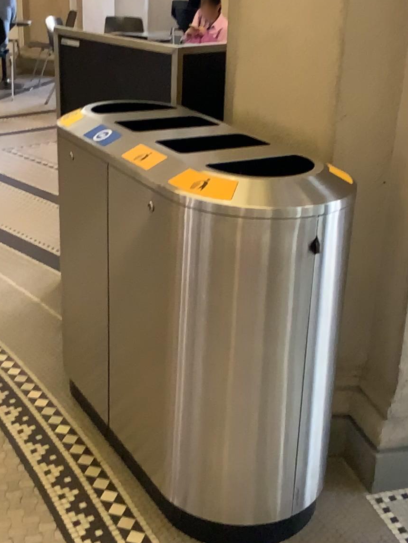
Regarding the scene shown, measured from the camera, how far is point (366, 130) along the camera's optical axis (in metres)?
2.17

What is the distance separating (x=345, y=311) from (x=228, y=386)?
2.26 feet

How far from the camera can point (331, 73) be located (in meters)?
2.14

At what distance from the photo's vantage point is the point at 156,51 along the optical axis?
2868 millimetres

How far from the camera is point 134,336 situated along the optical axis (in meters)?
2.14

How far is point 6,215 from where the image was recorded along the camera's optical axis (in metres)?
4.53

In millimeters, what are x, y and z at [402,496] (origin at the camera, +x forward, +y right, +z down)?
(2304, 595, 675)

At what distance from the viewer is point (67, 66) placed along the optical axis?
324 centimetres

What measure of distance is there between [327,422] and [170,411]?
65 cm

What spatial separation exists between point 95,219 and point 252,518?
0.94 m

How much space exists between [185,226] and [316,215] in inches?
12.2

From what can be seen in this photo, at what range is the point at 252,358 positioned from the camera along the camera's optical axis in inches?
72.9

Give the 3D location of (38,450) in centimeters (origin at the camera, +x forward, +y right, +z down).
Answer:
(246, -52, 57)

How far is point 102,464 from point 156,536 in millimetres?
355

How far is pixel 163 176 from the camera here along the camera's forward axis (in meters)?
1.87

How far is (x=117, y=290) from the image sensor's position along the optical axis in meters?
2.17

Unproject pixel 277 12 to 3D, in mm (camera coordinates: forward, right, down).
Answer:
(2290, 226, -795)
